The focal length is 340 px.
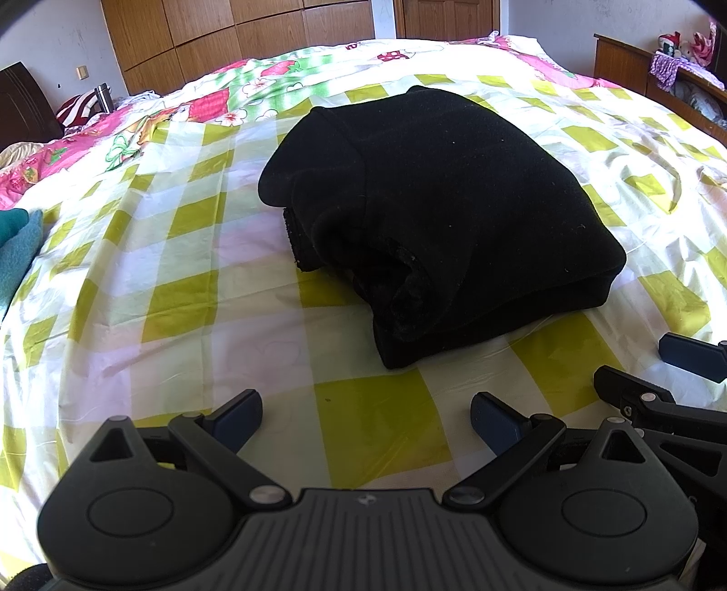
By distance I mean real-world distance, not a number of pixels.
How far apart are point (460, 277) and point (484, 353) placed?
0.06m

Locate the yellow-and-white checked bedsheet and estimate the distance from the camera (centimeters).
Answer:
(181,282), 21.9 centimeters

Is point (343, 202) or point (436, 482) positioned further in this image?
point (343, 202)

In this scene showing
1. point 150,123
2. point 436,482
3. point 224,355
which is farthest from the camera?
point 150,123

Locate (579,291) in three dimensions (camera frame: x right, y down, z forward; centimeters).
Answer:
(12.1, -1.4, 16.5)

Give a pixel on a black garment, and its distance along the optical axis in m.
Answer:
[445,214], 0.141 m

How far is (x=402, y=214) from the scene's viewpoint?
0.14 m

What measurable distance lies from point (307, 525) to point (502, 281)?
125 millimetres

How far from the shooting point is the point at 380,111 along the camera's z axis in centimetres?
25.1

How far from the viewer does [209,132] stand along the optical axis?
0.40 meters

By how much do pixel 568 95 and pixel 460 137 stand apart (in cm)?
48.2

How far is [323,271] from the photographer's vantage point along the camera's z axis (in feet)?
0.71

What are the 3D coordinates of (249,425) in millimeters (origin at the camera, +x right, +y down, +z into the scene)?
(-50, 47, 134)

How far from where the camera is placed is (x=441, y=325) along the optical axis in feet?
0.47

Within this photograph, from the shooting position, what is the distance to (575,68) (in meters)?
1.46

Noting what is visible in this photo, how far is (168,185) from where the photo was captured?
0.32 m

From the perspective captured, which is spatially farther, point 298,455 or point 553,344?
point 553,344

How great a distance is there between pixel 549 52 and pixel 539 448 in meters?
2.78

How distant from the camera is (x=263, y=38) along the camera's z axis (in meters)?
1.48
